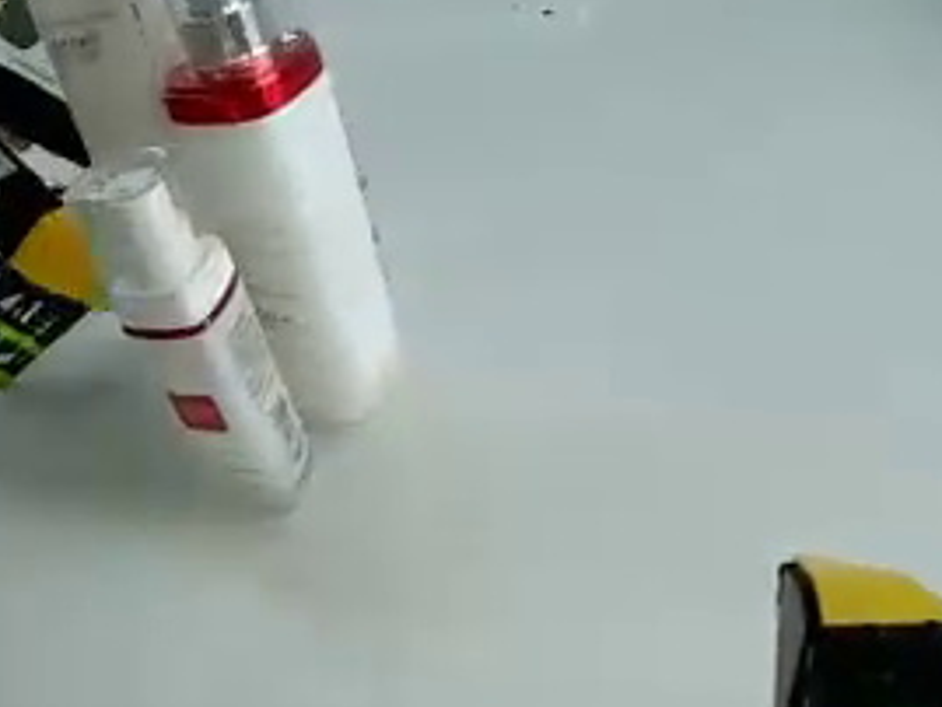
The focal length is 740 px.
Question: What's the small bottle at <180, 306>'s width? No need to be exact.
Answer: 3 cm.

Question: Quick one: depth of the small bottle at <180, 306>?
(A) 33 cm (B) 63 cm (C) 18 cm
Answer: (C)

